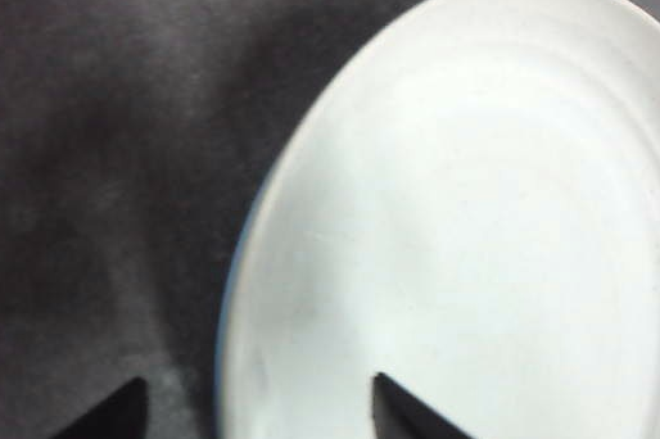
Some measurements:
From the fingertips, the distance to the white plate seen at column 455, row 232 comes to 8.7cm.
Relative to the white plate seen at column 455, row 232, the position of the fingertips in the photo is lower.
